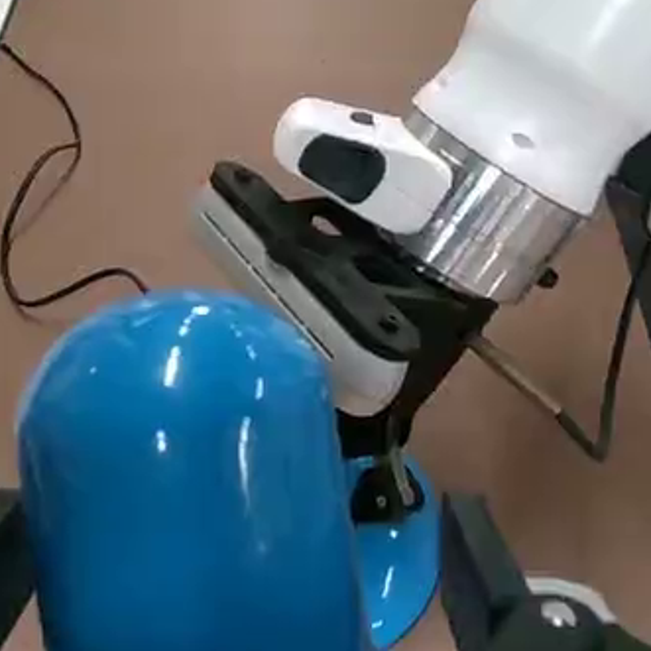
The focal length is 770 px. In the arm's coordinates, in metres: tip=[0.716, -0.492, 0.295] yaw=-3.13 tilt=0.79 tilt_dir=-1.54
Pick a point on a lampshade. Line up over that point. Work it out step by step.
Lampshade: pixel (181, 506)
Going straight down, the gripper lands at: (240, 508)
Offset right in the picture: about -0.006 m
Offset up in the picture: about -0.012 m
Picture right, in the arm's axes = (cos(yaw), sin(yaw)) = (cos(-3.13), sin(-3.13)) = (-1.000, -0.012)
Picture up, in the arm's axes = (-sin(yaw), cos(yaw)) = (0.012, -1.000)
Move = offset right * picture right + offset up * picture up = -0.006 * (-1.000, -0.012) + (-0.012) * (0.012, -1.000) = (0.006, 0.012) m
Target = tip + move = (0.716, -0.492) + (0.006, 0.012) = (0.722, -0.480) m
Distance to move = sqrt(0.006^2 + 0.012^2) = 0.013 m
Lined up before moving (within 0.02 m)? 0.013 < 0.02, so yes
